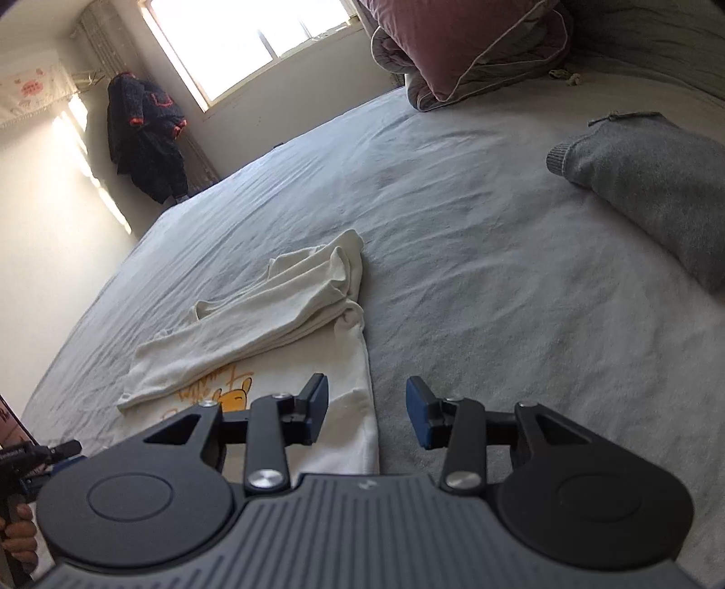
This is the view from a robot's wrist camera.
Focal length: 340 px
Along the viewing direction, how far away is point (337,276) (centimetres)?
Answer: 31.9 centimetres.
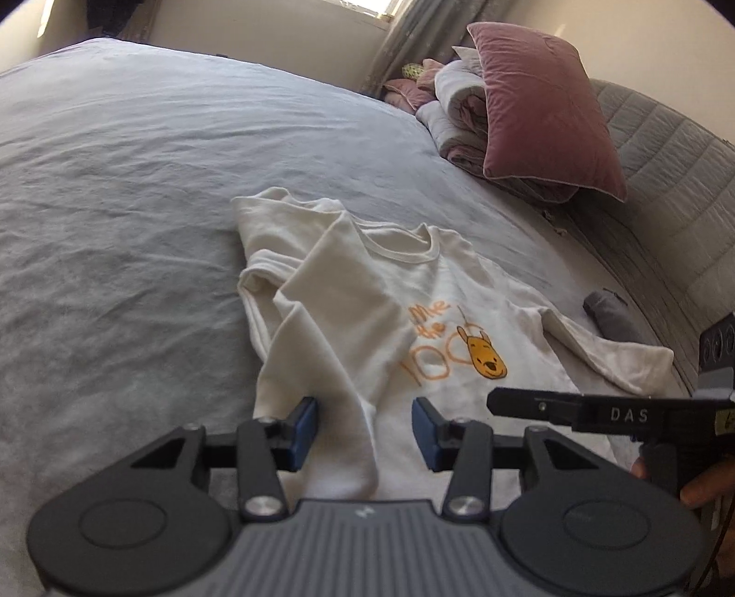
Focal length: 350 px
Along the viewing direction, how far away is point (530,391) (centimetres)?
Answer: 18.3 centimetres.
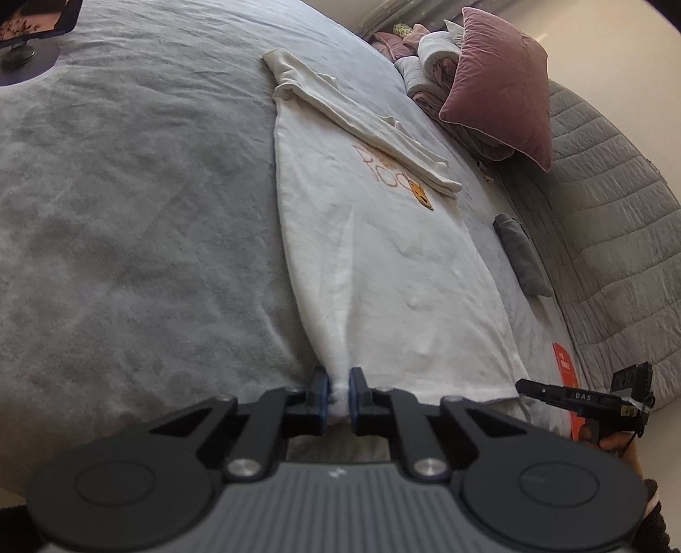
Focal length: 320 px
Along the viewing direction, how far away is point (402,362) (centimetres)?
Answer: 21.4 centimetres.
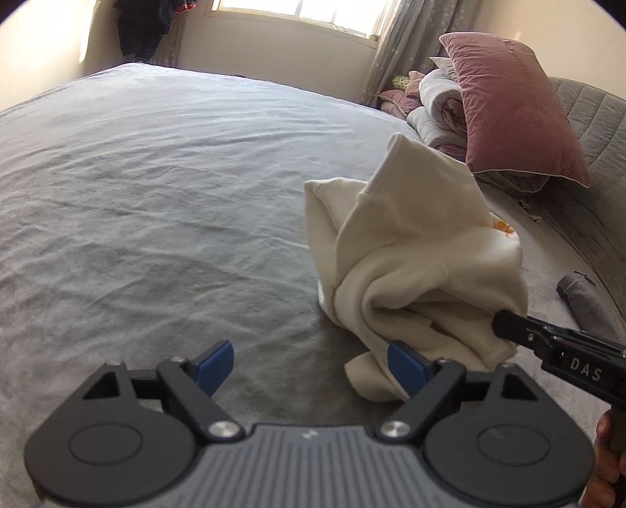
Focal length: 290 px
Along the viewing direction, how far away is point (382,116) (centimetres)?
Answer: 119.0 centimetres.
